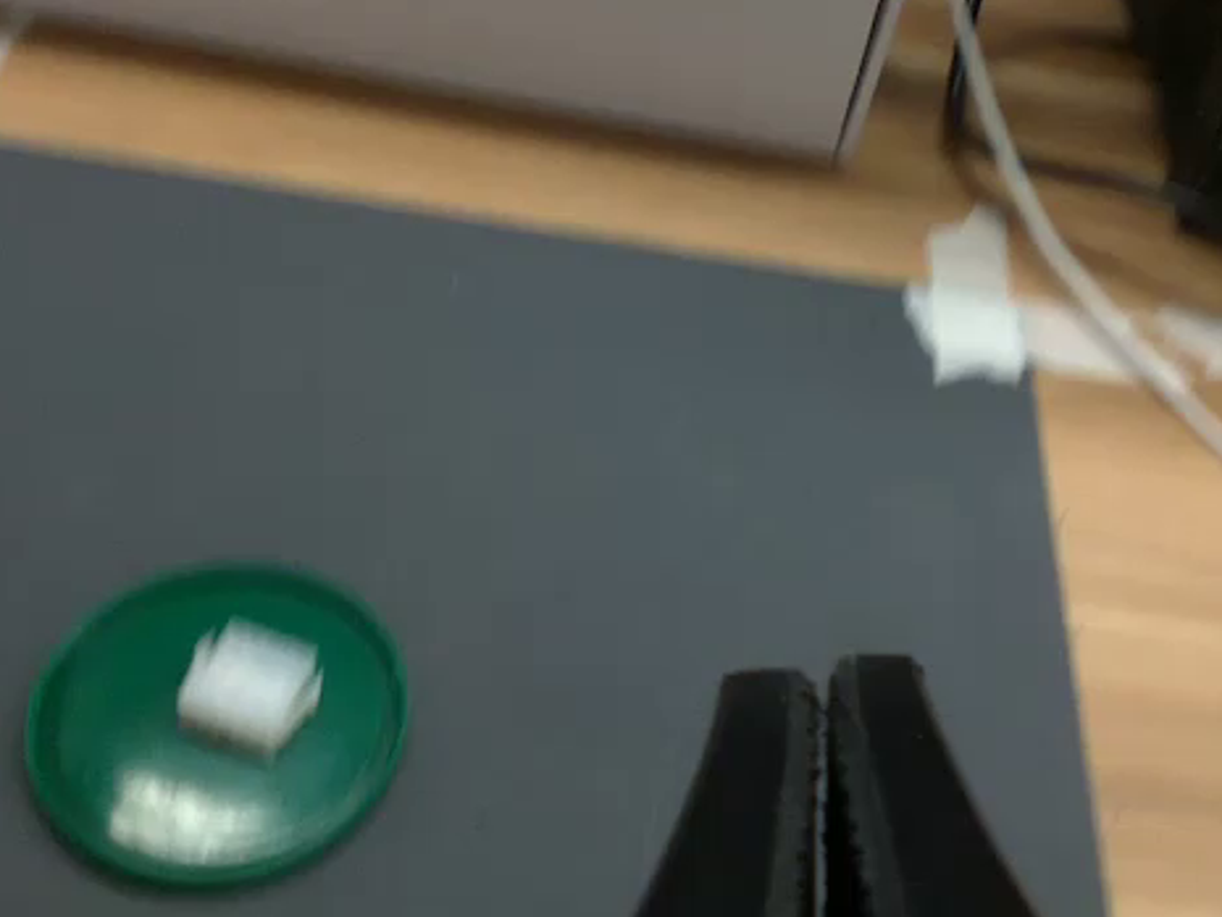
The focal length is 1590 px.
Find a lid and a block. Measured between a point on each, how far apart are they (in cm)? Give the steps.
Lid: at (90, 708), depth ≈ 38.1 cm
Block: at (250, 681), depth ≈ 38.6 cm
Offset across the image ≈ 3.7 cm
Depth offset = 38.6 - 38.1 = 0.5 cm
Total distance = sqrt(offset across the image^2 + depth offset^2) = sqrt(3.7^2 + 0.5^2) = 3.7 cm
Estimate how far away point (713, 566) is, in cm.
44.7
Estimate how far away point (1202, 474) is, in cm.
50.8
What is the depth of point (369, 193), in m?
0.53
